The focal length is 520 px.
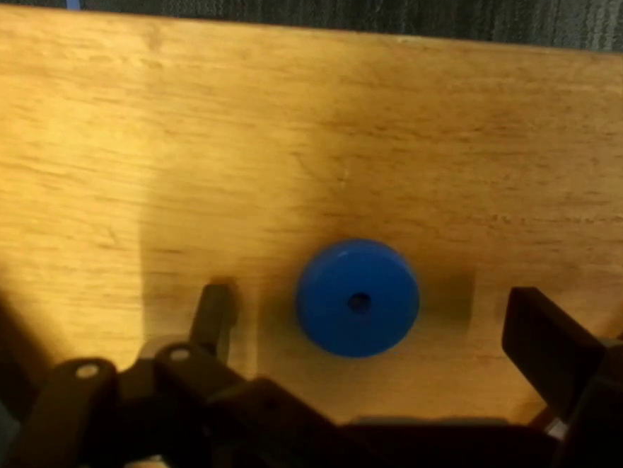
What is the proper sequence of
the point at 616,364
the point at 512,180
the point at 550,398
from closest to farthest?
the point at 616,364 → the point at 550,398 → the point at 512,180

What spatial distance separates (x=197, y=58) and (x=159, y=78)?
12 mm

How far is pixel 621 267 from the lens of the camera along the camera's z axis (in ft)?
0.58

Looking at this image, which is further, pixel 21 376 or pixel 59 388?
pixel 21 376

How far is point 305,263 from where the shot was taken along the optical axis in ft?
0.54

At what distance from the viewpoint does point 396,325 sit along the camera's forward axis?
16.3cm

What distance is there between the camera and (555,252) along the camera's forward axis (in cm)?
17.3

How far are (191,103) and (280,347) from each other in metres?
0.08

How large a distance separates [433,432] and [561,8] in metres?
1.11

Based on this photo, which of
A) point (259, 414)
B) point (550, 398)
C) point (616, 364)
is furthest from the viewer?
point (550, 398)

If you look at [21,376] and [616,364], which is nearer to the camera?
[616,364]

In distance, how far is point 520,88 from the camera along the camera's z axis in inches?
6.14

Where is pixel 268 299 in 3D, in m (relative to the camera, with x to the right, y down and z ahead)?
(-0.014, 0.021, 0.168)

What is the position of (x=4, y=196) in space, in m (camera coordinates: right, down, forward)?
(-0.092, -0.011, 0.149)

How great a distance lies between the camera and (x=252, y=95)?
148mm

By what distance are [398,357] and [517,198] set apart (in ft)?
0.21

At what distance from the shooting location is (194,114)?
0.486 feet

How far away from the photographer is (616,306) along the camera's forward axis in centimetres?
18.2

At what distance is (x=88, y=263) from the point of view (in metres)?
0.16

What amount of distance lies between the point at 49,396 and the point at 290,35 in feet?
0.35

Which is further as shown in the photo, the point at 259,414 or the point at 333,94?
the point at 333,94

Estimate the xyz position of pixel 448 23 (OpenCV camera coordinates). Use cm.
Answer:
(25.9, -40.2, 101.4)
